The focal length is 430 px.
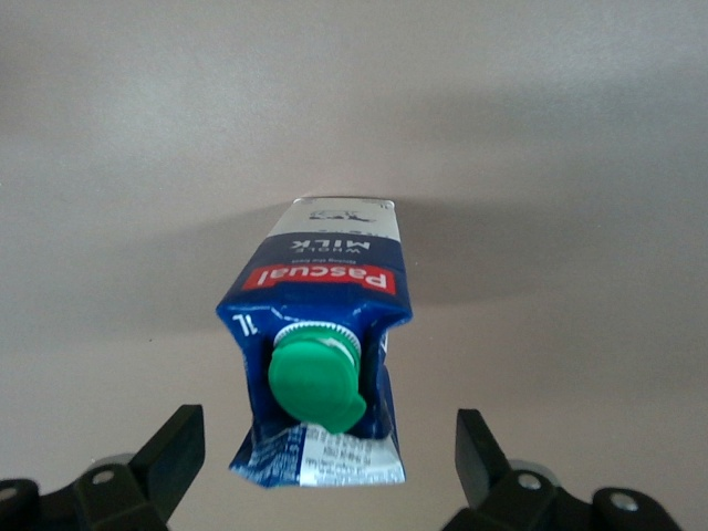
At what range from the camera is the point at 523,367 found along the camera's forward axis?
368 millimetres

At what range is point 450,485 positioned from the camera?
415 millimetres

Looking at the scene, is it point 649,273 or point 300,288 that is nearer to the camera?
point 300,288

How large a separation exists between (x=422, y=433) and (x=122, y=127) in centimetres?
34.9

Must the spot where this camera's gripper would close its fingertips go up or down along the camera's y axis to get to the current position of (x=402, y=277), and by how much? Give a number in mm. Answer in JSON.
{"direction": "up", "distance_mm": 59}

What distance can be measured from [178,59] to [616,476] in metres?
0.52

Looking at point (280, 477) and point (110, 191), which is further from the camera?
point (110, 191)

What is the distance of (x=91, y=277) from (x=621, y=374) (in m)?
0.45

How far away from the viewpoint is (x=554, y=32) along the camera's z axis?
27.9 centimetres

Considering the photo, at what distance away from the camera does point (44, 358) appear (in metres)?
0.37

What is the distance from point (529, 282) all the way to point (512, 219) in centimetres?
5.5

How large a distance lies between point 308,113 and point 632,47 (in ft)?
0.72

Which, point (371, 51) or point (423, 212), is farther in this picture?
point (423, 212)

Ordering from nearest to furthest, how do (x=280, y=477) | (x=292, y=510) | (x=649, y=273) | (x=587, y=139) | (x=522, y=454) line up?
(x=280, y=477) → (x=587, y=139) → (x=649, y=273) → (x=522, y=454) → (x=292, y=510)

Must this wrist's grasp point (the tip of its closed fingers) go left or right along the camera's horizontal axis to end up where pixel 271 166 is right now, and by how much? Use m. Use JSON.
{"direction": "left", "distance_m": 0.052}

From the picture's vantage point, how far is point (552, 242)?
32.9cm

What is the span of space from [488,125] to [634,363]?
0.799 feet

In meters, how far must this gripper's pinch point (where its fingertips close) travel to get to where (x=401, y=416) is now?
0.24

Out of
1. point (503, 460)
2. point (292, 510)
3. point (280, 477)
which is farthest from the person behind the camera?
point (292, 510)

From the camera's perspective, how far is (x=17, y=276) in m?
0.34

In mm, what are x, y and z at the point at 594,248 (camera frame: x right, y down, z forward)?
(184, -17, 330)

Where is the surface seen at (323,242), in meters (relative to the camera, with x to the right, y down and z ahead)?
(-0.016, -0.013, 0.200)

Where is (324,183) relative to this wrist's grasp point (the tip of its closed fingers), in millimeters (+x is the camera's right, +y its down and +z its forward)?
(-14, -126, 149)

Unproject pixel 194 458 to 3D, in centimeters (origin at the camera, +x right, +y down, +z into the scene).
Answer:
(-5.5, 6.3, 14.3)

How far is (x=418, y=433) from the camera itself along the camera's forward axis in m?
0.39

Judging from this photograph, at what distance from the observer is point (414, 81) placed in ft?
0.95

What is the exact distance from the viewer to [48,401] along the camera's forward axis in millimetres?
381
